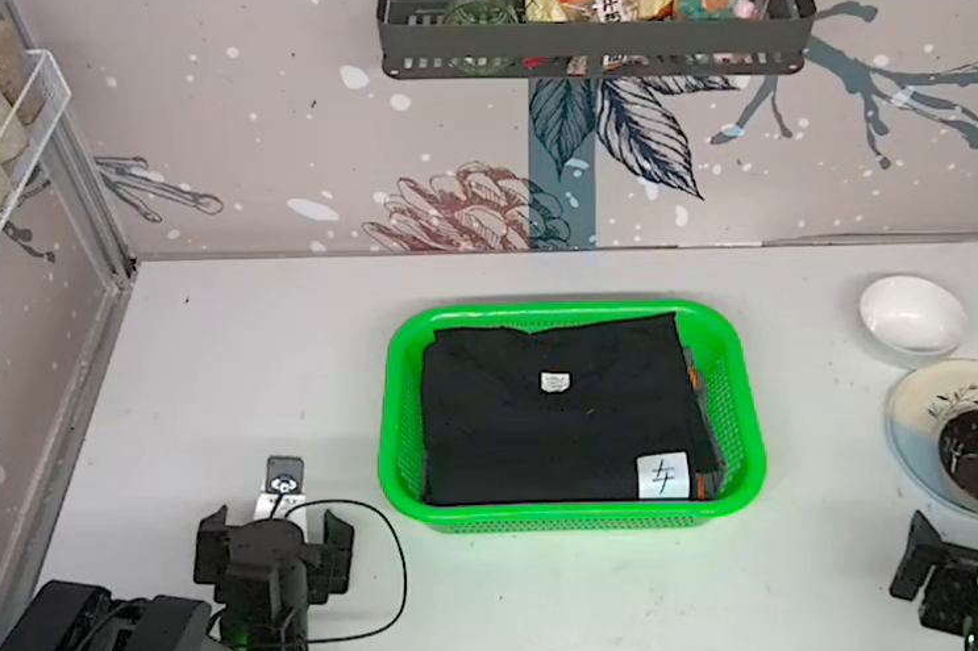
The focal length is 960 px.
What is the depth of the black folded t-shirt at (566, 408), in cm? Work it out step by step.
Real size ≈ 31.0 cm
Edges: (420, 408), (712, 408)
Size in the image = 712 − 420 = 292 px
Depth = focal length × real size ÷ size in the image = 960 × 31.0 ÷ 292 = 101.9 cm
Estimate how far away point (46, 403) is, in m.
1.150
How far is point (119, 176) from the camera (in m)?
1.182
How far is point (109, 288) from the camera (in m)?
1.269
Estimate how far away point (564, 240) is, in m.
1.270
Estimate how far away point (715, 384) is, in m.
1.058
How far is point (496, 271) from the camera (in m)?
1.237
